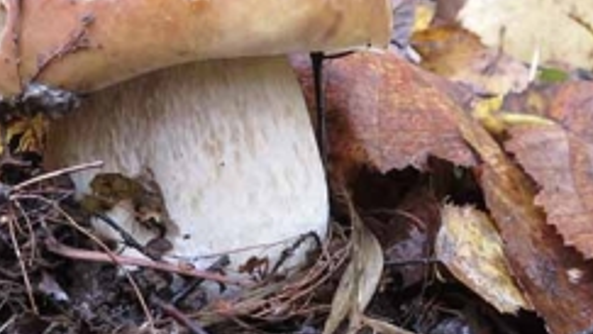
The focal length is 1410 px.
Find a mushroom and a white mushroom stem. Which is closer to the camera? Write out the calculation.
Mushroom: pixel (179, 45), depth: about 30.6 cm
White mushroom stem: pixel (208, 159), depth: about 34.1 cm
Comparison: 30.6 < 34.1
Answer: mushroom
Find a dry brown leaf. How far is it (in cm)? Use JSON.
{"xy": [555, 271], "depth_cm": 35.0}
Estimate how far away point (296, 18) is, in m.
0.313
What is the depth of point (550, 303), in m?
0.340
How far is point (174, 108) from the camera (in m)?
0.341
